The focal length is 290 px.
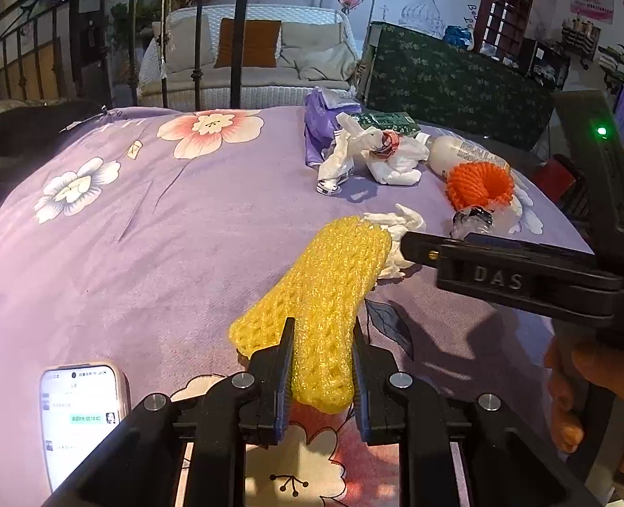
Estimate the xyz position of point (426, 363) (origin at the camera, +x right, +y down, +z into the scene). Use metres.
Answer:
(0.075, 0.073, 0.173)

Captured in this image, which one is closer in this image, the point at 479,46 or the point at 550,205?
the point at 550,205

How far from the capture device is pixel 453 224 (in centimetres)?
28.4

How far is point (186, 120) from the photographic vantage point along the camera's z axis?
0.377m

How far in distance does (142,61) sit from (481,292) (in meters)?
1.669

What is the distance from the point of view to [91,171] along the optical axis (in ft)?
0.961

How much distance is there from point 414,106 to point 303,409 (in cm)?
232.3

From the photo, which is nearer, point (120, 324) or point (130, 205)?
point (120, 324)

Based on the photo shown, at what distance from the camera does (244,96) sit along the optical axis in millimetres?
1135

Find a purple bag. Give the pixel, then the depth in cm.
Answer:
[318, 124], 33.4 cm

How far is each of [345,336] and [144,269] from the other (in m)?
0.172

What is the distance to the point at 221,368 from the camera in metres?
0.155

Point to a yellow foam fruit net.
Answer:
(323, 285)

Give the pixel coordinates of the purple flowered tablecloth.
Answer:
(133,228)

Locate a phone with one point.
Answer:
(78,414)

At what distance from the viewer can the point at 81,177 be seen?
0.934 ft

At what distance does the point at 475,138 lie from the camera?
1995 millimetres

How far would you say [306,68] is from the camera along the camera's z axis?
122.1 cm

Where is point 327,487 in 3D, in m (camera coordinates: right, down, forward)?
(0.006, 0.119, 0.113)

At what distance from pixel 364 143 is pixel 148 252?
0.764 ft

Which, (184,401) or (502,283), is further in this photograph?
(502,283)
